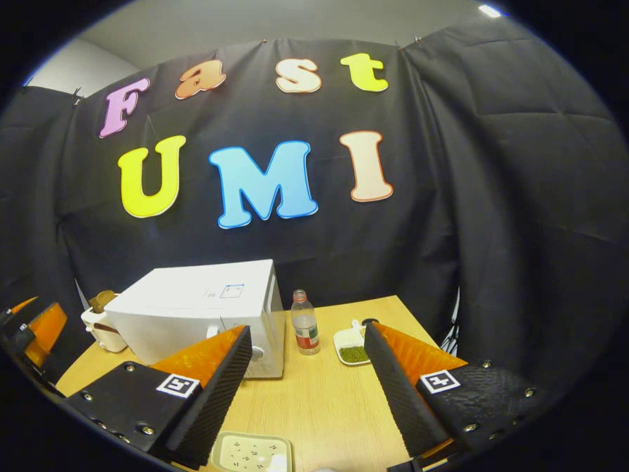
1. How far is the surface at (432, 219) from the surface at (213, 253)?
about 31 inches
2. Straight-line distance, the surface at (128, 312) to the surface at (220, 121)?
about 29 inches
3. Please tell me whether the surface at (432, 219) or the surface at (128, 312) is farther from the camera.
the surface at (432, 219)
